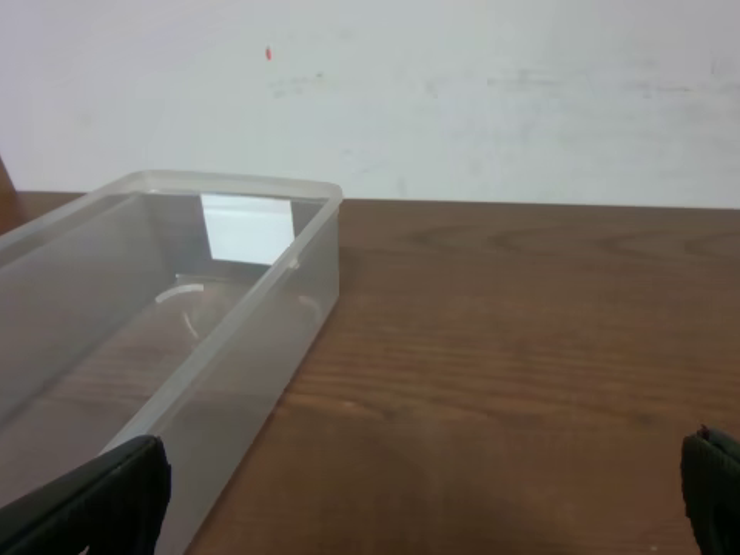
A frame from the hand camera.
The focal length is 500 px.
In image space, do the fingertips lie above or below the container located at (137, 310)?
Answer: The fingertips appear below the container located at (137, 310) in the picture.
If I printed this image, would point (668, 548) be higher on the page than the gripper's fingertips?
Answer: No.
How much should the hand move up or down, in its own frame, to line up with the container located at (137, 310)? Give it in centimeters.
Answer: Go 13 centimeters down.
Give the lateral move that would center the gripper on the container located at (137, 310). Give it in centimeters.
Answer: It comes to 25 centimeters to the left.
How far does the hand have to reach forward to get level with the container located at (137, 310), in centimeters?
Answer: Roughly 28 centimeters ahead of the tips.
